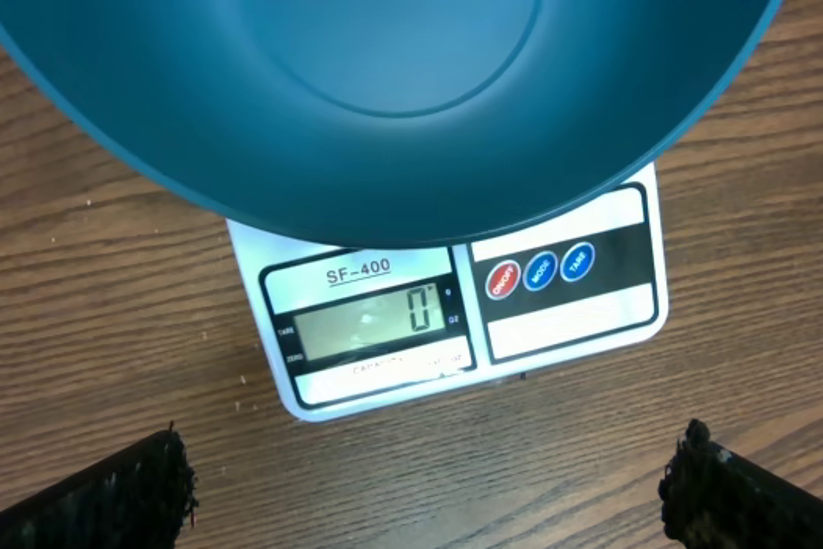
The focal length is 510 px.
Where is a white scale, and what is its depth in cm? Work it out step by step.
Pixel: (395, 326)
Endpoints: (257, 323), (663, 269)
Size in pixels = sqrt((663 - 257)^2 + (323 - 269)^2) = 410 px
True size: about 15.2 cm
Distance = focal length * true size / size in pixels = 510 * 15.2 / 410 = 18.9 cm
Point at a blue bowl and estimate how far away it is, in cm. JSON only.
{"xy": [380, 124], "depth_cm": 17.2}
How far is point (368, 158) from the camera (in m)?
0.16
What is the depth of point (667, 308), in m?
0.20
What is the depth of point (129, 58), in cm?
12.1
